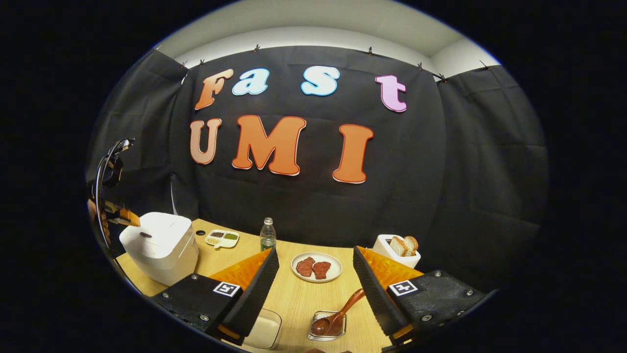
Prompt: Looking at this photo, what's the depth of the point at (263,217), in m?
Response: Roughly 0.737 meters

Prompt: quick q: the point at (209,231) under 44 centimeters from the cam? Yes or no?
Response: No

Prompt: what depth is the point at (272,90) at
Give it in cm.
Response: Roughly 63.9 centimeters

